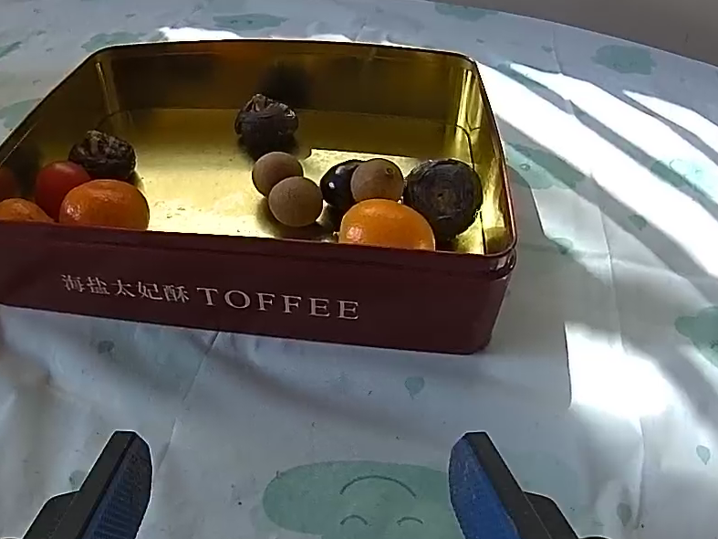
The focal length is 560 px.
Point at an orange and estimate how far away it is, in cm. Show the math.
Location: (375, 222)
Edges: (342, 219), (429, 227)
Span in pixels = sqrt((429 - 342)^2 + (227 - 219)^2) = 87 px
Physical span: about 3.6 cm
Depth = focal length * physical span / span in pixels = 560 * 3.6 / 87 = 23.2 cm
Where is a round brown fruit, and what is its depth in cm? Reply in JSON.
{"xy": [294, 201], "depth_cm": 25.8}
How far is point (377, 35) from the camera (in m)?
0.43
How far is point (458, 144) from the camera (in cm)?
31.8
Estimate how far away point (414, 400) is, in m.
0.20
